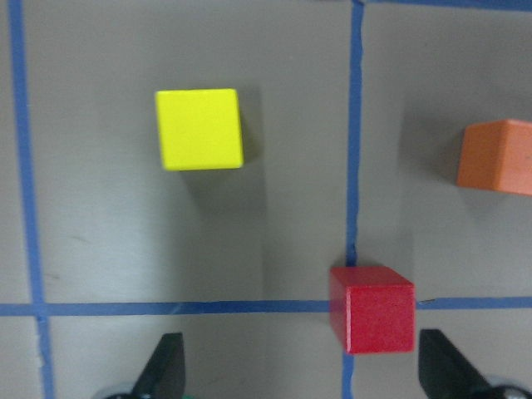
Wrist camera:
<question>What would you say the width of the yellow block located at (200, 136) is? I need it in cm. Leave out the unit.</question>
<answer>4.9</answer>
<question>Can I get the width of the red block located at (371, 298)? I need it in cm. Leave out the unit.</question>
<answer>6.0</answer>
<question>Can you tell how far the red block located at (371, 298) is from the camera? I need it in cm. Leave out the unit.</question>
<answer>25.6</answer>
